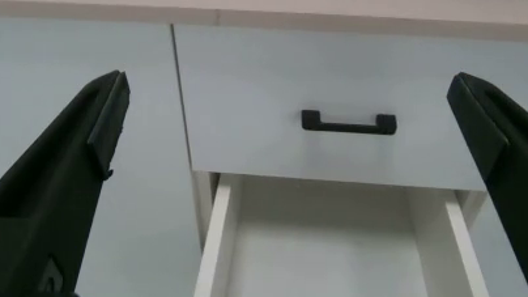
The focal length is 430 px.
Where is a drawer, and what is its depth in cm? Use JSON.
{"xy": [331, 254], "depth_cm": 65.9}
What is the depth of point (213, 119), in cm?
49.3
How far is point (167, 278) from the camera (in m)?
0.73
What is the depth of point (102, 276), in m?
0.75
